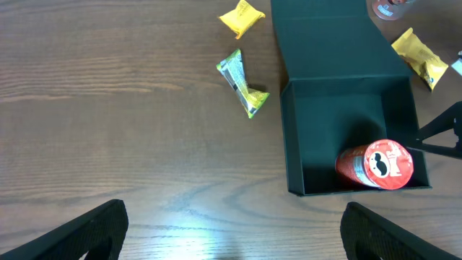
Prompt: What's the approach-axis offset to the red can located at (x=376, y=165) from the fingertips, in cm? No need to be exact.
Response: 19 centimetres.

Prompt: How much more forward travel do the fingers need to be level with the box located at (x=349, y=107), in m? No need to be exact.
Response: 0.35 metres.

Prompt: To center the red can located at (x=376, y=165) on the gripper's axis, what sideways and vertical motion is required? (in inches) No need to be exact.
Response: 8 inches right, then 4 inches down.

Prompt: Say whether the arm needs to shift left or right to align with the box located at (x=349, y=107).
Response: Right.

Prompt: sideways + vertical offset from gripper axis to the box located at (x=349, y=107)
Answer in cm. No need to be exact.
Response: 22 centimetres right, then 9 centimetres down.

